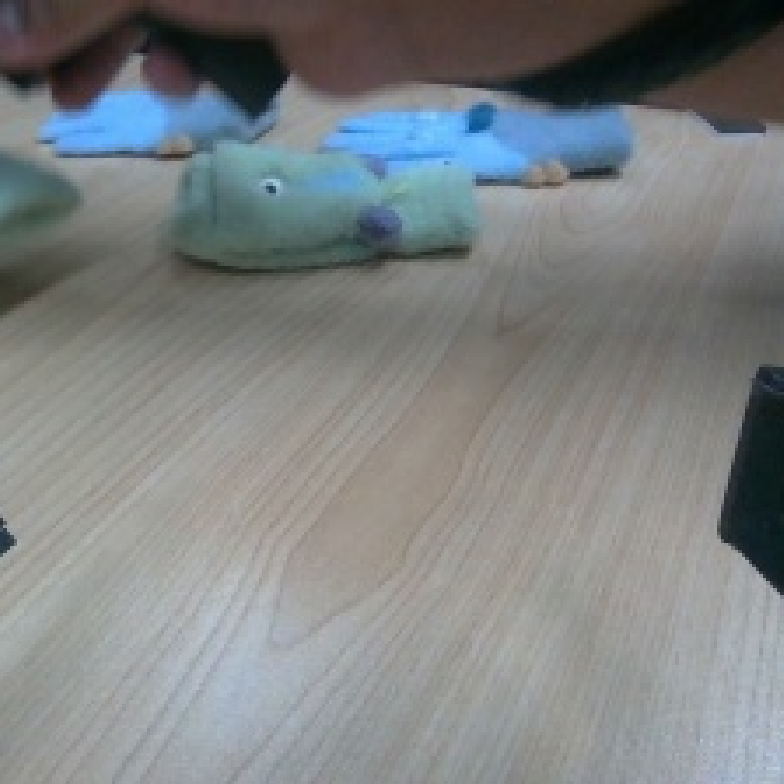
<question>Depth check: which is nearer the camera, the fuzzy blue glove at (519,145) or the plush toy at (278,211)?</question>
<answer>The plush toy</answer>
